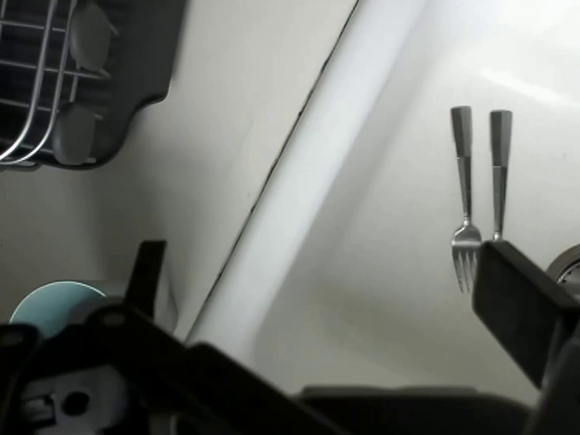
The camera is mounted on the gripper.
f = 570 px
By what amount is the spot at (412, 350) deeper than the spot at (22, 312) (cm)? Tell me briefly. 27.5 centimetres farther.
The spot at (173, 233) is how far from the camera (cm)? Tell me briefly. Approximately 45.7 centimetres.
Please tell me the depth of the spot at (297, 39) as seen from the camera. Measure in cm. Tell me briefly. Estimated at 44.1 centimetres.
What distance separates the spot at (22, 312) from the spot at (441, 239) (cm)? Answer in a sentence. My estimate is 42.5 centimetres.
does the spot at (441, 239) sit further than 100 centimetres away from the lens no
For the spot at (176, 31) and the spot at (501, 201), whose distance to the camera is larger? Answer in a sentence. My answer is the spot at (501, 201).
How far off is the spot at (501, 201) from the spot at (176, 31) (cm)? Answer in a sentence. They're about 36.7 centimetres apart.
